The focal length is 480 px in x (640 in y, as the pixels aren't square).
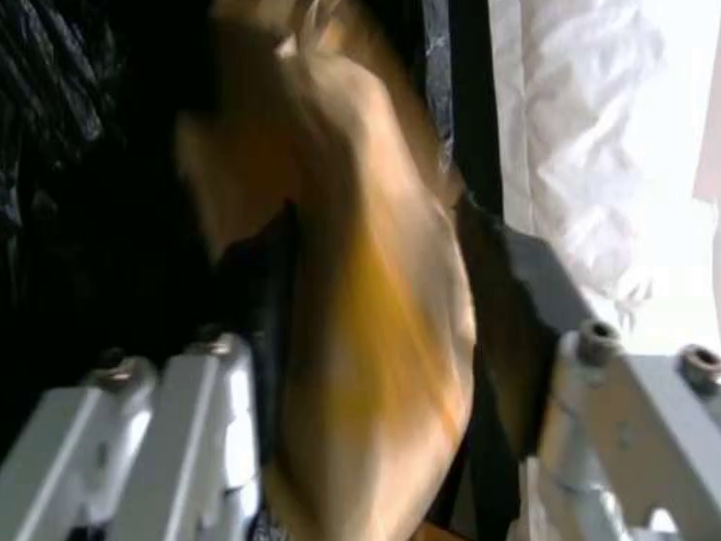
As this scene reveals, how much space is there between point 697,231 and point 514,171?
23.2 cm

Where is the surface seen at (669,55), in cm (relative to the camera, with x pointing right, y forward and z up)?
(32.2, 49.2, 16.8)

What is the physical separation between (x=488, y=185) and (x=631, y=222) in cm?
19.3

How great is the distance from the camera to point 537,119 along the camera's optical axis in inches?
23.08

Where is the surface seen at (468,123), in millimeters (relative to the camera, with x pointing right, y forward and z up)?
(158, 689, 162)

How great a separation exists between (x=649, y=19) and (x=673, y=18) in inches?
0.83

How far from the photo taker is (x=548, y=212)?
0.653m

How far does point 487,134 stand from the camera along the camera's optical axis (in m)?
0.673

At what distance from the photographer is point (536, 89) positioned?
56.6cm

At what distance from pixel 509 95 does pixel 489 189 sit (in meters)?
0.144

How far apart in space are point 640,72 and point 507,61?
0.140 m

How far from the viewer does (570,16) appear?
0.501m

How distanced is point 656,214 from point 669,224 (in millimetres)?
24

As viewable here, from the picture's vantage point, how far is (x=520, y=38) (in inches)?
21.34

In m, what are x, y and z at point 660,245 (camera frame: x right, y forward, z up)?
(0.390, 0.625, 0.026)

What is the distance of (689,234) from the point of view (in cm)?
61.4

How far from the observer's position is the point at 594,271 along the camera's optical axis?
0.678 metres

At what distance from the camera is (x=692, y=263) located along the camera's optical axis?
25.18 inches
